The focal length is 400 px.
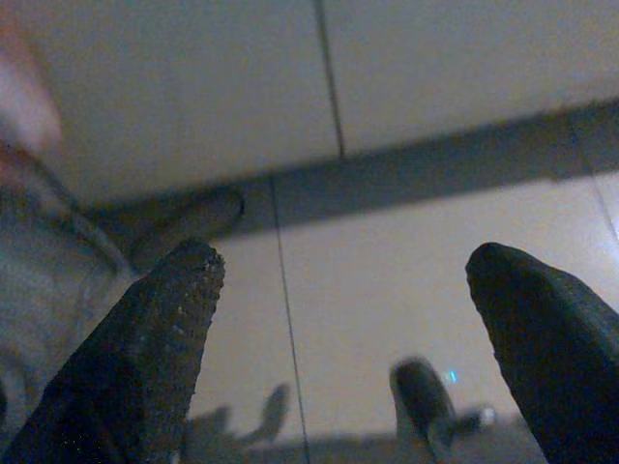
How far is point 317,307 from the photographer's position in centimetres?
70.0

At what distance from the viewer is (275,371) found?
0.685 metres

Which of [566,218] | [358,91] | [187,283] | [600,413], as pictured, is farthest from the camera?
[566,218]

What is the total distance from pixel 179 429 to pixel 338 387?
62.2 cm

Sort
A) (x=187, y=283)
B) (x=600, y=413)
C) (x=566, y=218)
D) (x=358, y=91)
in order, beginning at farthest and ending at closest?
(x=566, y=218)
(x=358, y=91)
(x=187, y=283)
(x=600, y=413)

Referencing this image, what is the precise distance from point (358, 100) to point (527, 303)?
1.745 ft

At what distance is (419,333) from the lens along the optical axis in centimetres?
65.6

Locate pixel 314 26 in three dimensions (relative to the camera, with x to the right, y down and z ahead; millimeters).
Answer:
(1, -228, 429)

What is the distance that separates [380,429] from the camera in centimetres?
63.2

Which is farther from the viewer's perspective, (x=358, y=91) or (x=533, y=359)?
(x=358, y=91)

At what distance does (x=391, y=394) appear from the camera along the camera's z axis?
25.21 inches

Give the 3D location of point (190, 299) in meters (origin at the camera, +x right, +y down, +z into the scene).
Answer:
(-0.025, 0.014, 0.080)

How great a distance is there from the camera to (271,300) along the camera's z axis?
0.718 metres

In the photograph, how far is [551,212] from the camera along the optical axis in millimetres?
679

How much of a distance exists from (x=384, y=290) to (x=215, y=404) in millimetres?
354

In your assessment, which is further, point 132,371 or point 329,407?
point 329,407

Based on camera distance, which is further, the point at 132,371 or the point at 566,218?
the point at 566,218

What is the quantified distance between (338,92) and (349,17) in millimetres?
127

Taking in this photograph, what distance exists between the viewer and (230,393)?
684 millimetres

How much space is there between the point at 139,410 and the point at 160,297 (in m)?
0.020

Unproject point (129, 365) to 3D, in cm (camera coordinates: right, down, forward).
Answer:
(-2.9, 2.1, 6.1)

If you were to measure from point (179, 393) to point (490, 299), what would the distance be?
0.071 metres

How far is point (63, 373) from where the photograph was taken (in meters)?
0.061
